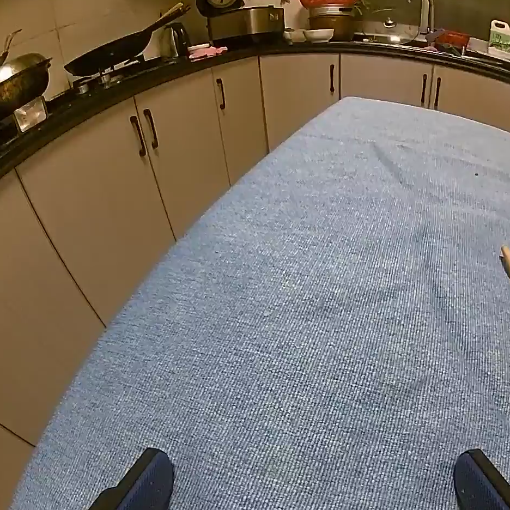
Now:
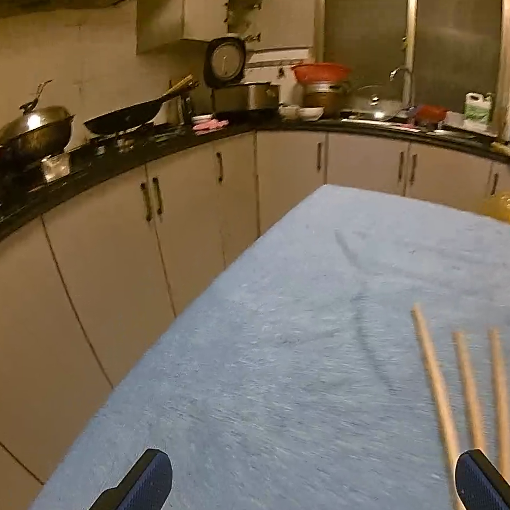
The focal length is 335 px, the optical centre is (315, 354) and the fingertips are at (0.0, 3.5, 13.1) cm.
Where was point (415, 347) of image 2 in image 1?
out of view
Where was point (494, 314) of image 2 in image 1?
out of view
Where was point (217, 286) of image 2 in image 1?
[208, 220]
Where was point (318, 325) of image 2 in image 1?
[370, 278]
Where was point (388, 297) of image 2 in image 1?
[463, 234]
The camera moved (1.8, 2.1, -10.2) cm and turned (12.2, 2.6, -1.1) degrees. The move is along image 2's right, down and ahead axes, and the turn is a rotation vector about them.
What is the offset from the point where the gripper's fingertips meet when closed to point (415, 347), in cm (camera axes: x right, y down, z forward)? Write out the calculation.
Match in image 1: out of view, so can't triangulate
Depth by eye: about 25.8 cm
Right of the camera: about 8.0 cm
Down from the camera: about -0.6 cm
From the fingertips = (right, down, depth) - fingertips = (8.0, -0.6, 25.8) - (0.0, 3.5, 13.1) = (8.0, -4.1, 12.7) cm
Would the fingertips close on that exact spot? no
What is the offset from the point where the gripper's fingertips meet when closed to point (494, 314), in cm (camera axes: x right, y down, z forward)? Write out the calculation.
Match in image 1: out of view, so can't triangulate
Depth by eye: about 30.0 cm
Right of the camera: about 18.0 cm
Down from the camera: about -4.0 cm
From the fingertips = (right, down, depth) - fingertips = (18.0, -4.0, 30.0) - (0.0, 3.5, 13.1) = (18.0, -7.5, 16.9) cm
Would the fingertips close on that exact spot? no
